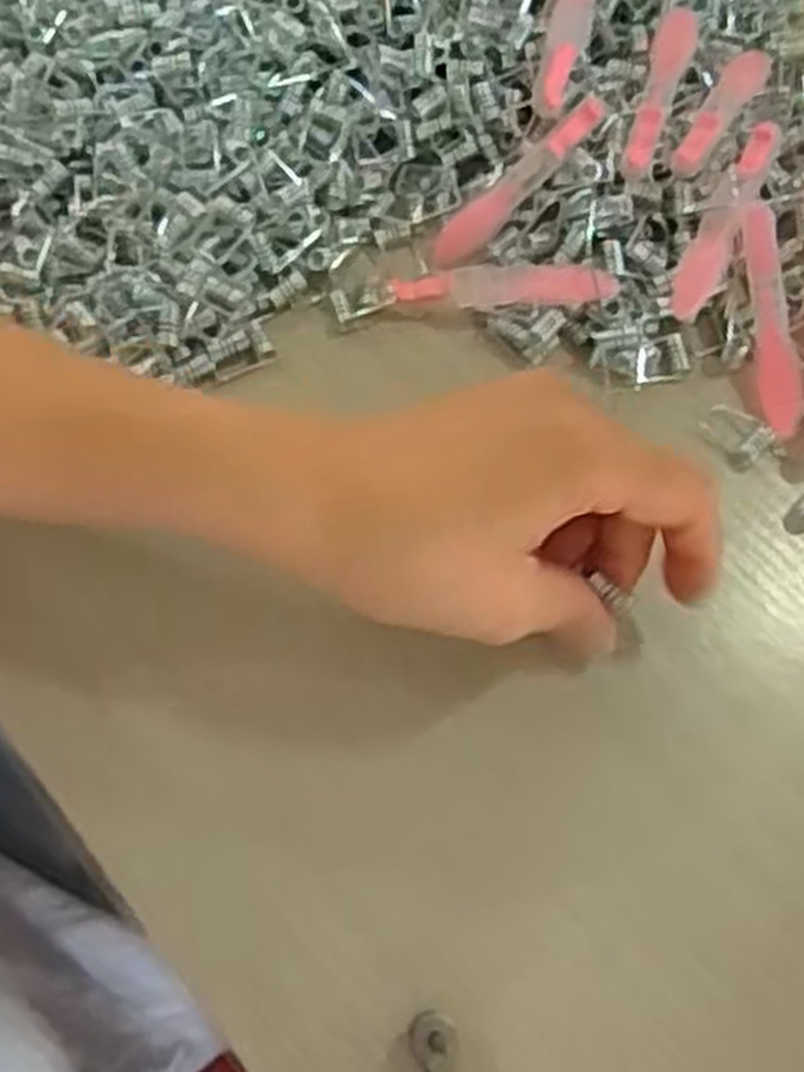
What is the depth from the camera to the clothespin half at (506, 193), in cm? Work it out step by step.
Edges: (431, 265), (606, 108)
Actual span across the view ≈ 8.4 cm
Apparent span = √((606 − 431)² + (265 − 108)²) = 235 px
Focal length ≈ 1100 px
Distance from the camera = focal length × actual span / apparent span = 1100 × 8.4 / 235 = 39.3 cm
